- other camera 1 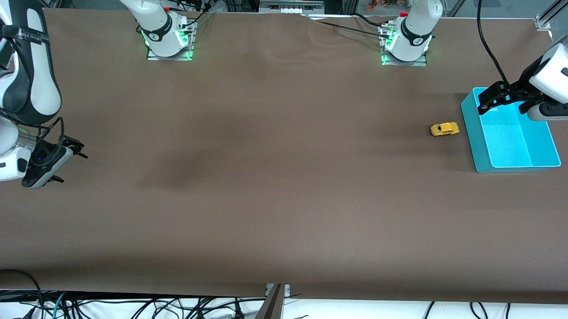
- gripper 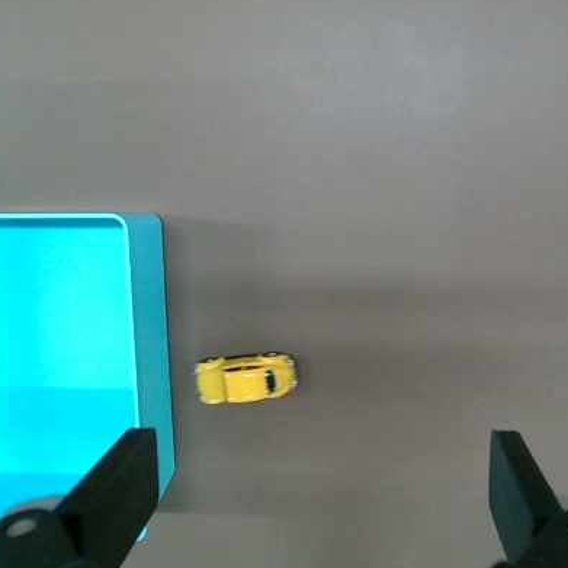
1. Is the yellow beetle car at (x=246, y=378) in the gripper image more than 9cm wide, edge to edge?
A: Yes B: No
B: No
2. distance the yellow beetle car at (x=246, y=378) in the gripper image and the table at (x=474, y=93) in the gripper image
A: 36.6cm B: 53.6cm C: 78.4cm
A: 36.6cm
